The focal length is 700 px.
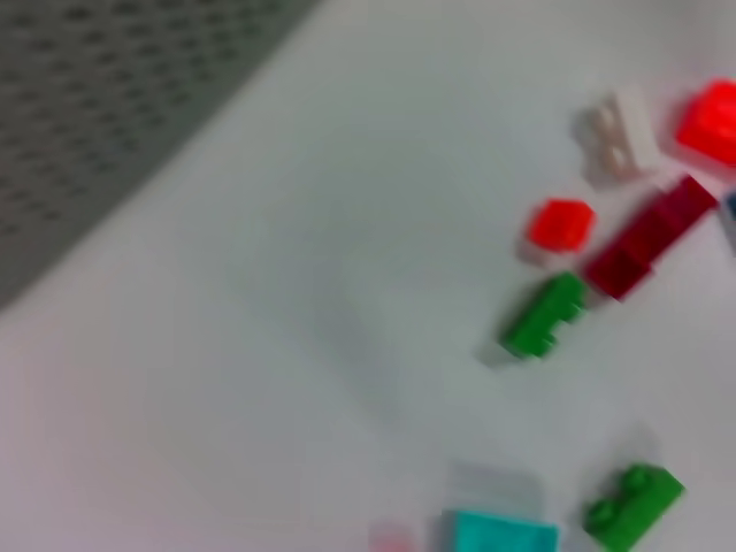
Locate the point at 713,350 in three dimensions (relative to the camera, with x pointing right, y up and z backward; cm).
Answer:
(12.3, -2.4, -24.6)

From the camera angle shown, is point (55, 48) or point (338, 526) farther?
point (338, 526)

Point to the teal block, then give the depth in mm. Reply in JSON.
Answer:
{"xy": [500, 531], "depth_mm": 230}

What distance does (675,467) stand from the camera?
0.240 m

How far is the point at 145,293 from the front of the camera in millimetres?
245

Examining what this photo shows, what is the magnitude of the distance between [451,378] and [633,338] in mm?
65

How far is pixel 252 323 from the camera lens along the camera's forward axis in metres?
0.244

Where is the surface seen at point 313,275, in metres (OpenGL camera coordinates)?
(-0.017, 0.002, -0.247)

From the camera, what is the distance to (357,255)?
0.249 metres

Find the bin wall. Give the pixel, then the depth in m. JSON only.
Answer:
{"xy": [92, 104], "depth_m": 0.179}

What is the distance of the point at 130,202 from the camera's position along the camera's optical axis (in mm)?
249

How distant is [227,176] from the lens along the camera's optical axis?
25.2 cm

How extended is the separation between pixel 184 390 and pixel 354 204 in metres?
0.088

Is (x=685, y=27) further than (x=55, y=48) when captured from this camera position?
Yes

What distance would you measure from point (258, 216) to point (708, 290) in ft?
0.530

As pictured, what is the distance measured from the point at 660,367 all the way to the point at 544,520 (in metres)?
0.066

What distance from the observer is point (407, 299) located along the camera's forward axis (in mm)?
247

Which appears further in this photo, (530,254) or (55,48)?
(530,254)

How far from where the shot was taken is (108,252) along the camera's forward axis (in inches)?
9.72
